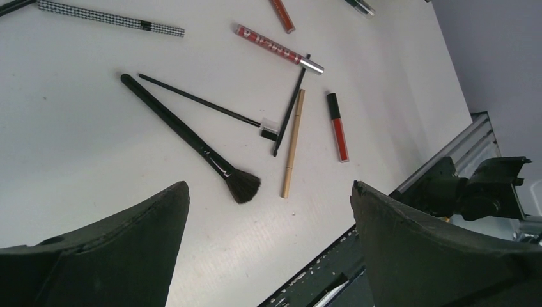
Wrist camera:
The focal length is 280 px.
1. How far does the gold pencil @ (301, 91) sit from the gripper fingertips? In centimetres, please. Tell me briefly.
The gold pencil @ (301, 91) is 26 cm away.
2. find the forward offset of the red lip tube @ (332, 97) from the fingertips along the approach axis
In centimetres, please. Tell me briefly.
I'd say 24 cm.
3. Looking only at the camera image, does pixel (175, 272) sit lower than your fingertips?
Yep.
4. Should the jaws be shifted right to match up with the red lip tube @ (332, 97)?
yep
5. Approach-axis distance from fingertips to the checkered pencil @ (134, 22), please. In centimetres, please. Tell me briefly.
Looks like 21 cm.
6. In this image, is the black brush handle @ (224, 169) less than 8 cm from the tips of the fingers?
nope
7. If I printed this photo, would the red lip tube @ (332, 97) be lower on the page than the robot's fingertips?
Nope.
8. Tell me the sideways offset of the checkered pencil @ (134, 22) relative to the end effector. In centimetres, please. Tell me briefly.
About 14 cm to the left.
